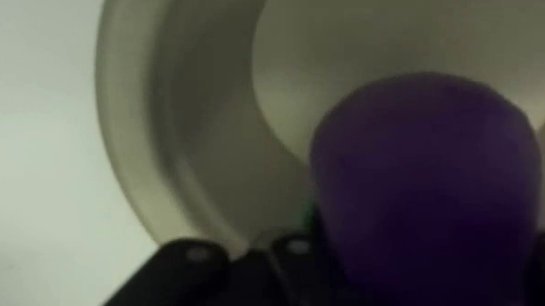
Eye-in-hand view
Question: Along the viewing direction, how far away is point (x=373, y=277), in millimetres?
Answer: 124 mm

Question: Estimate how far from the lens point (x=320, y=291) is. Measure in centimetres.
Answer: 10.5 cm

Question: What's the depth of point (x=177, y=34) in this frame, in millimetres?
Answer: 155 mm

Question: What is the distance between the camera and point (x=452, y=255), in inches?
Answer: 4.9 in

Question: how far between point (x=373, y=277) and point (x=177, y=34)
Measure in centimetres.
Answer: 7.2 cm

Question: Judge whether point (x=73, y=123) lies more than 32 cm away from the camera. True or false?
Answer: False

